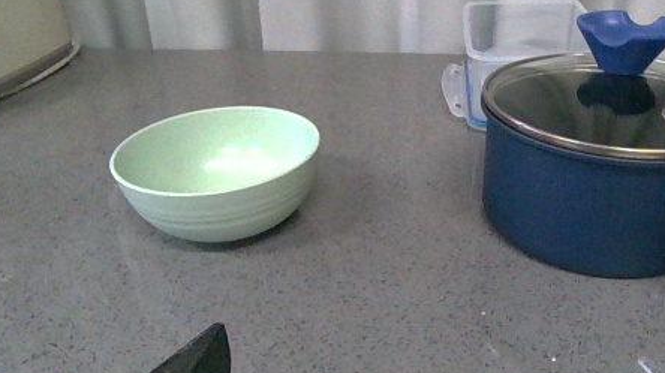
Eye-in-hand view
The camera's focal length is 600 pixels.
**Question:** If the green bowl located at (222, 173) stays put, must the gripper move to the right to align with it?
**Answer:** No

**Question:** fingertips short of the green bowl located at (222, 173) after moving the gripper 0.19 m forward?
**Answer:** Yes

